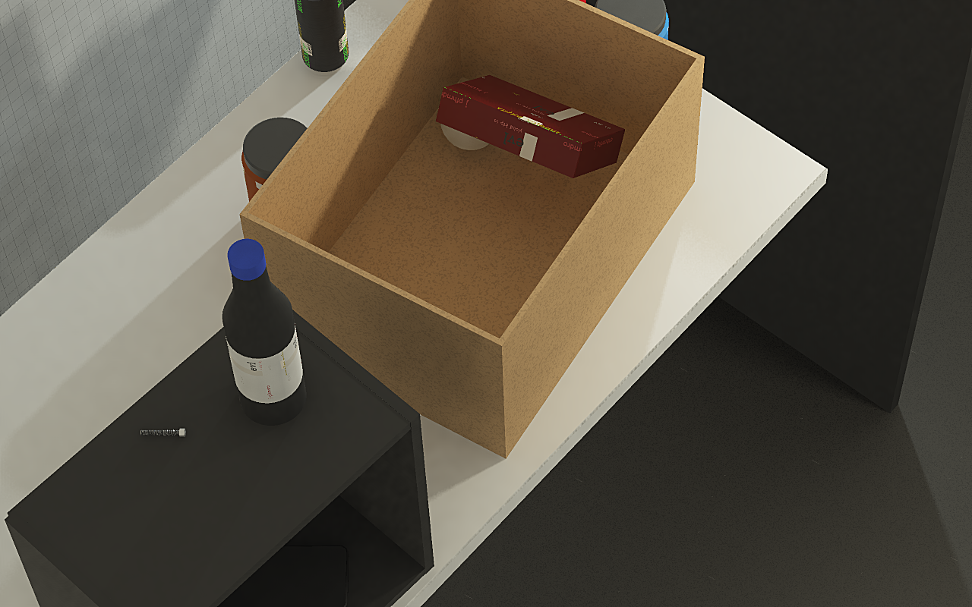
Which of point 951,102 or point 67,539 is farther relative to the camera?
point 951,102

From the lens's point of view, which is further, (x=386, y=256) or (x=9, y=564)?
(x=386, y=256)

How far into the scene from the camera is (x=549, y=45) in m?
2.652

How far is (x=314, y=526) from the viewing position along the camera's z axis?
2482mm

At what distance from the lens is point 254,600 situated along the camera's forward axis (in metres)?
2.431

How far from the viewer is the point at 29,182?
10.033 ft

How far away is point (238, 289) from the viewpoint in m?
2.056

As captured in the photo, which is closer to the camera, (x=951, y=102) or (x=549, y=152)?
(x=549, y=152)

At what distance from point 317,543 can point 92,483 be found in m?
0.348

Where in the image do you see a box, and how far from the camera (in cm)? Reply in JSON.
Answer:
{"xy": [530, 125], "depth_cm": 255.4}

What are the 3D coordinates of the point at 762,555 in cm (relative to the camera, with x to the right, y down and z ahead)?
(38.3, 34.9, 344.6)

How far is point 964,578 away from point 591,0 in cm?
94.3

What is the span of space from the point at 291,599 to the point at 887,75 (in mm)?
1052

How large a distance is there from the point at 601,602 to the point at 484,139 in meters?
1.024

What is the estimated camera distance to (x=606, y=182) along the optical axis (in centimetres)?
271.0

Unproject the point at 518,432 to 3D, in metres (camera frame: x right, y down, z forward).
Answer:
(0.033, 0.132, 2.530)

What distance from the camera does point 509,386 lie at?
95.67 inches

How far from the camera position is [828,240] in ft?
11.011
